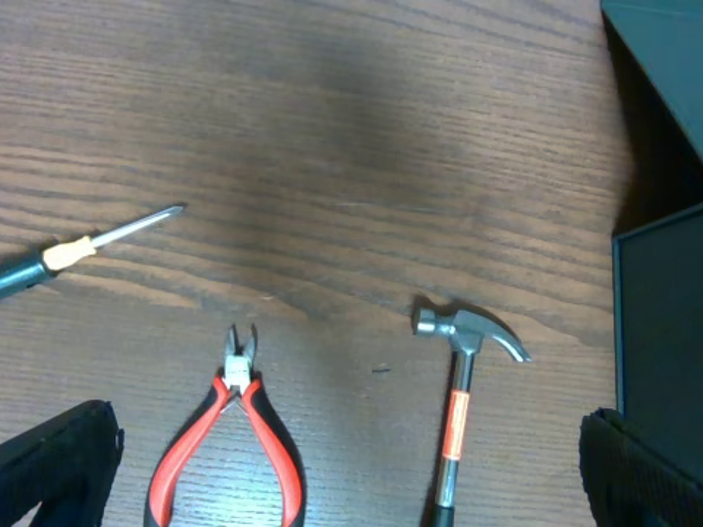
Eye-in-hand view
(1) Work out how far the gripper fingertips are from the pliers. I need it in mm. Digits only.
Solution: 167
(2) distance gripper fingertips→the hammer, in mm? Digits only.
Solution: 182
